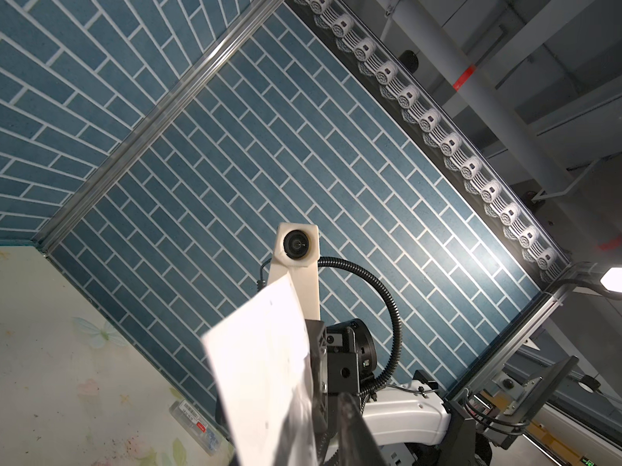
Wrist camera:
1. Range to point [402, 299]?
The depth of point [402, 299] is 701 millimetres.
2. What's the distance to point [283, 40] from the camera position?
Along the camera's viewing axis, point [283, 40] is 721 millimetres out.
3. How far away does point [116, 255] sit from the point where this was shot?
The range from the camera to point [116, 255] is 656 millimetres.
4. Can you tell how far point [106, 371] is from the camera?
The camera is separated from point [106, 371] by 492 millimetres.
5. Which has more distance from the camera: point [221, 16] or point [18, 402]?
Checking point [18, 402] against point [221, 16], the farther from the camera turns out to be point [221, 16].
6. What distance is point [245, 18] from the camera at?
Relative to the camera, point [245, 18] sits at a depth of 690 millimetres.
